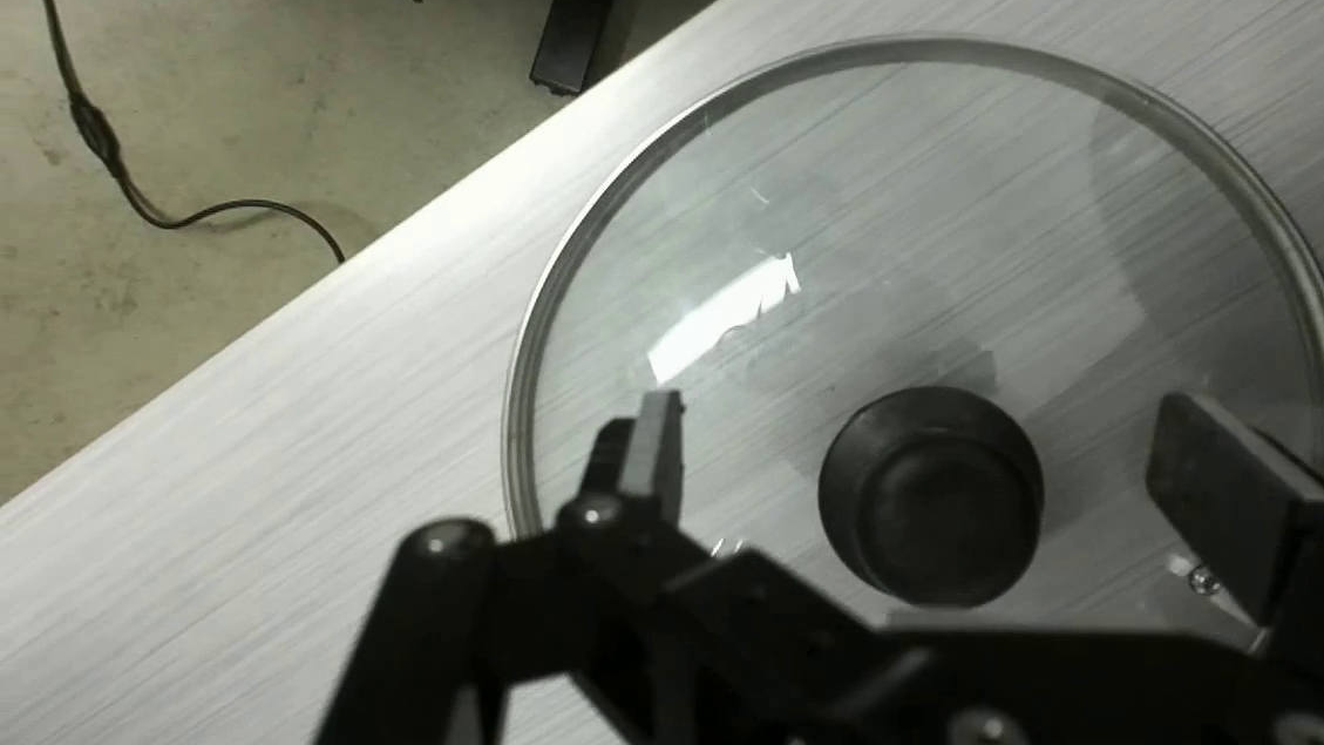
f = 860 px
Hey, quick question: would the black knob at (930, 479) be too wide for the gripper if the fingers open to 0.12 metres?
A: Yes
B: No
B
vertically in the picture, does the black knob go down or up to reach the lid?
A: up
B: down
A
